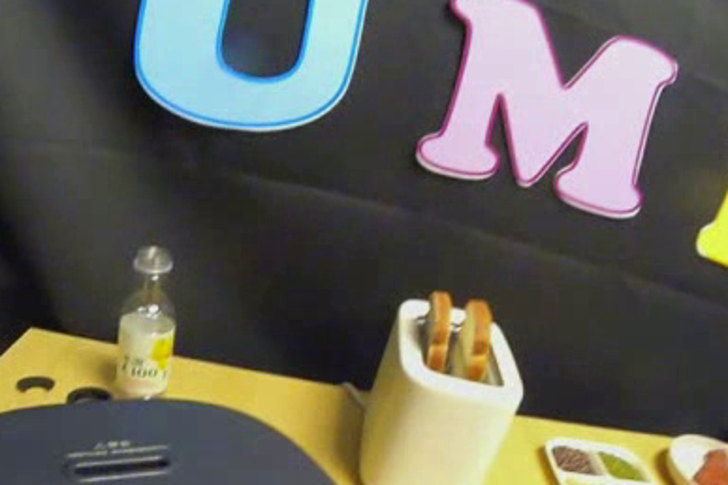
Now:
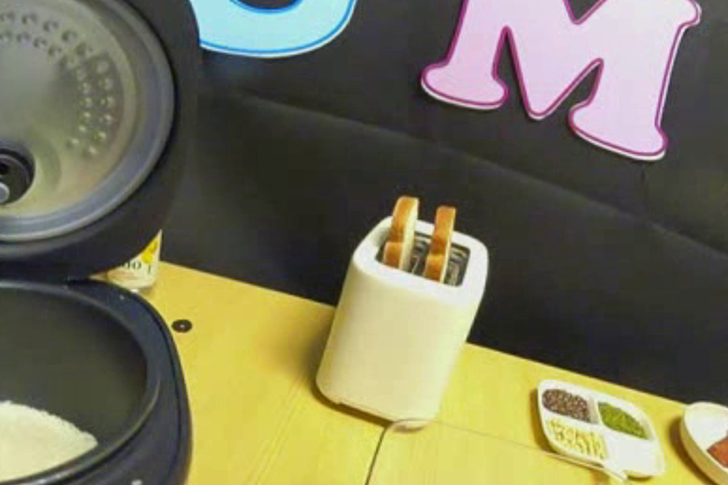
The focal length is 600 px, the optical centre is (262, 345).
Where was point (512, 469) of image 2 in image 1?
out of view
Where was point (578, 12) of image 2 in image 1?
[567, 75]
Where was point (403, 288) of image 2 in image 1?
[452, 392]
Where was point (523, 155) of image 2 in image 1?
[509, 221]
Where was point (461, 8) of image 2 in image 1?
[457, 75]
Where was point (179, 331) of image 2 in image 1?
hidden
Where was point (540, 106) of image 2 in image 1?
[529, 173]
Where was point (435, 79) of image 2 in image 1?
[430, 151]
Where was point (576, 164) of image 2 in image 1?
[559, 227]
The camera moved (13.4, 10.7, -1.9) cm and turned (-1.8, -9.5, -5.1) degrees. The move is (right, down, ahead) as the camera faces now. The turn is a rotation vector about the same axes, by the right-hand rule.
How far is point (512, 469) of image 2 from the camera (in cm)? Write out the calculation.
Same point in image 1: out of view, so can't triangulate
Depth by eye ≈ 53.2 cm
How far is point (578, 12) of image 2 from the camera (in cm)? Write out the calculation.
Same point in image 1: (567, 75)
Lens distortion: too large to triangulate
Depth by eye ≈ 58.2 cm
